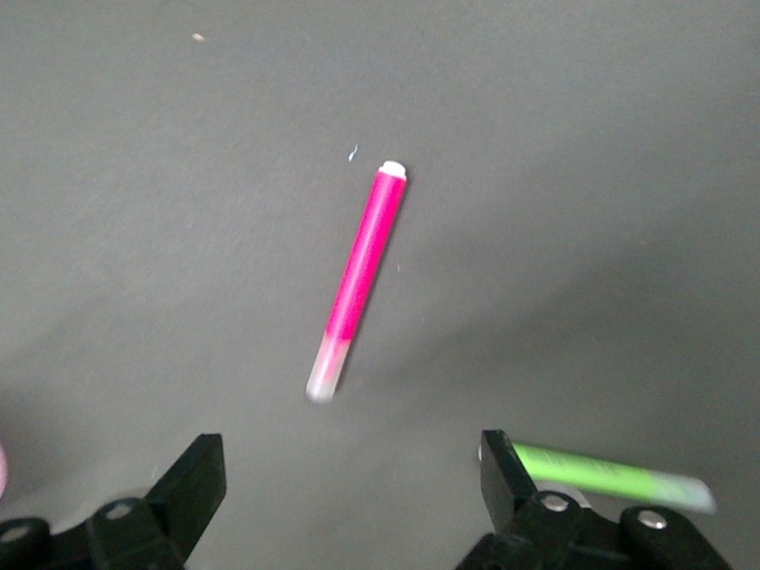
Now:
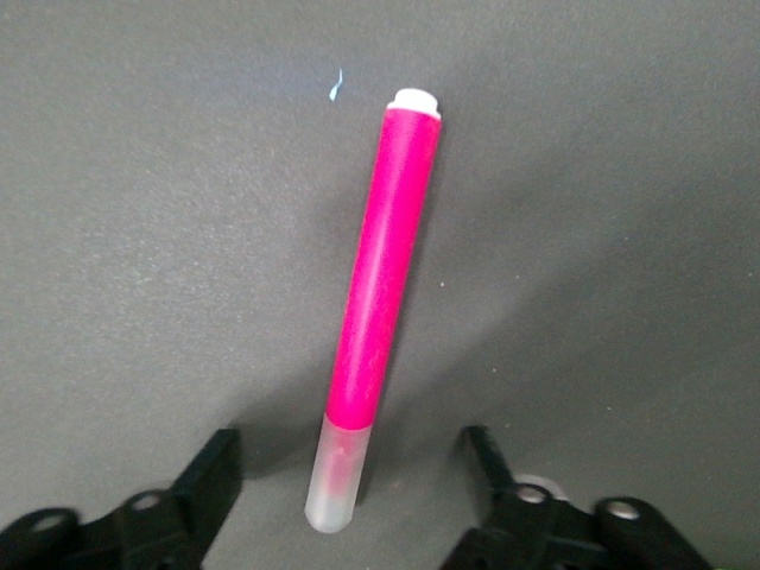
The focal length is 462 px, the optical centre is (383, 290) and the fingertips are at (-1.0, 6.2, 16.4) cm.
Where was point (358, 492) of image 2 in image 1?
[336, 384]
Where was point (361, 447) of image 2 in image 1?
[343, 353]
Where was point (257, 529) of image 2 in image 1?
[267, 396]
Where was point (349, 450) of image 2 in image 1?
[335, 355]
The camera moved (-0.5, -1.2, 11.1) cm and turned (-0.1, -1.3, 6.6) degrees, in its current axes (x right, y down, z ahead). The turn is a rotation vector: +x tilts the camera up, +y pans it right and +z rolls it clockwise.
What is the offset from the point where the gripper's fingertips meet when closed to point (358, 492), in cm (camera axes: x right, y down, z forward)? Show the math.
Same point in image 1: (336, 384)
Lens distortion: small
With the camera's turn undone = (336, 384) rotated by (0.1, 1.3, -6.6) degrees = (358, 387)
Shift in y = 387 − 492 = -105 px
Pixels from centre = 387 − 290 = 97 px
Depth = (focal length × move down − pixels from centre × move ahead) / shift = (462 × (-1.2) − 97 × 11.1) / (-105) = (-554.4 − 1076.7) / (-105) = -1631.1 / (-105) = 15.5 cm
Right of the camera = (x − centre x) × depth / focal length = (358 − 383) × 15.5 / 462 = -0.8 cm
Down from the camera = (y − centre y) × depth / focal length = (492 − 290) × 15.5 / 462 = 6.8 cm
From the fingertips = (right, down, depth) − fingertips = (-0.8, 6.8, 15.5) − (-1.0, 6.2, 16.4) = (0.2, 0.6, -0.9) cm
Between the fingers? yes
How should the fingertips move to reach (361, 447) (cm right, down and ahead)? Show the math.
Same point in image 1: (343, 353)
Lens distortion: small
With the camera's turn undone = (343, 353) rotated by (0.1, 1.3, -6.6) degrees = (361, 356)
Shift in y = 356 − 447 = -91 px
Pixels from centre = 356 − 290 = 66 px
Depth = (focal length × move down − pixels from centre × move ahead) / shift = (462 × (-1.2) − 66 × 11.1) / (-91) = (-554.4 − 732.6) / (-91) = -1287 / (-91) = 14.1 cm
Right of the camera = (x − centre x) × depth / focal length = (361 − 383) × 14.1 / 462 = -0.7 cm
Down from the camera = (y − centre y) × depth / focal length = (447 − 290) × 14.1 / 462 = 4.8 cm
From the fingertips = (right, down, depth) − fingertips = (-0.7, 4.8, 14.1) − (-1.0, 6.2, 16.4) = (0.3, -1.4, -2.3) cm
Between the fingers? maybe
